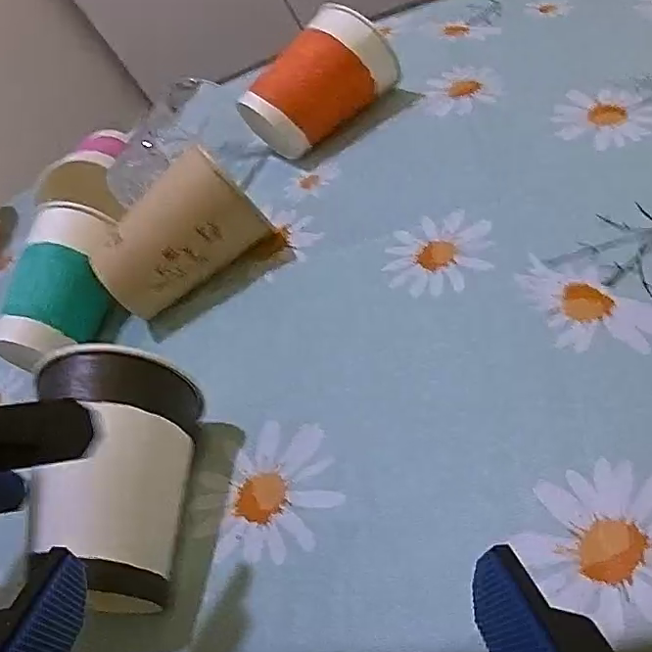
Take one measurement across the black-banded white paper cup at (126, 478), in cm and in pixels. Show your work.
True size ≈ 6.0 cm
Edges: (32, 475), (186, 481)
Size in the image = sqrt((186 - 32)^2 + (481 - 475)^2) = 154 px
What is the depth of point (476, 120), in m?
0.305
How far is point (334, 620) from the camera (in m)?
0.194
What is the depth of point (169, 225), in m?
0.294
